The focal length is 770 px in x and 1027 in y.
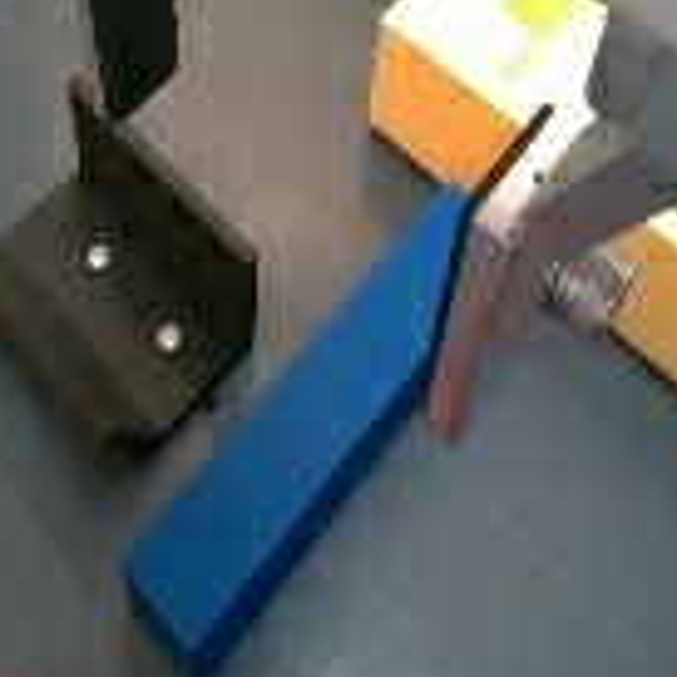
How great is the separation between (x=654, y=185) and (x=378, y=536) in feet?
0.77

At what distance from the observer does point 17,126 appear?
0.41 metres

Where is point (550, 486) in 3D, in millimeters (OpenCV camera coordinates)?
(89, 48, 341)

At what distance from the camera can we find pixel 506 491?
0.34 metres

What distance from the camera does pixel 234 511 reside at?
0.913 feet

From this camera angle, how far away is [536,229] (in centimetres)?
11.5

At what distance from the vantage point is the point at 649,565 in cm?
32.9

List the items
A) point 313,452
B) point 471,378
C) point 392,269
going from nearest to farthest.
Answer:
1. point 471,378
2. point 313,452
3. point 392,269

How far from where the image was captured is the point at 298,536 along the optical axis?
11.57 inches

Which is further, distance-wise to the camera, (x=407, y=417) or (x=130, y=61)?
(x=407, y=417)

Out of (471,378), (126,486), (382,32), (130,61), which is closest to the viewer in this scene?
(471,378)

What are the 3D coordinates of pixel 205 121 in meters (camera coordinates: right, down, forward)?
(-0.073, -0.089, 0.420)

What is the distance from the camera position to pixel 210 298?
0.35 meters

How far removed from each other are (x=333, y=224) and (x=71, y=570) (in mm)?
182

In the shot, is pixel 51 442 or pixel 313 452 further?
pixel 51 442

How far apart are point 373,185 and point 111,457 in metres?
0.17

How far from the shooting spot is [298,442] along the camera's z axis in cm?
29.4

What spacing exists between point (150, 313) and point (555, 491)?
0.616ft

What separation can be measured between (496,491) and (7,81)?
31.1 cm

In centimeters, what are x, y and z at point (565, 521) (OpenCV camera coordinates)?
(9.4, 5.8, 33.4)

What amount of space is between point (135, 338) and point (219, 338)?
1.51 inches

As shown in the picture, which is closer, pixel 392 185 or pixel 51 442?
pixel 51 442

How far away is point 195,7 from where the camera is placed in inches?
18.25
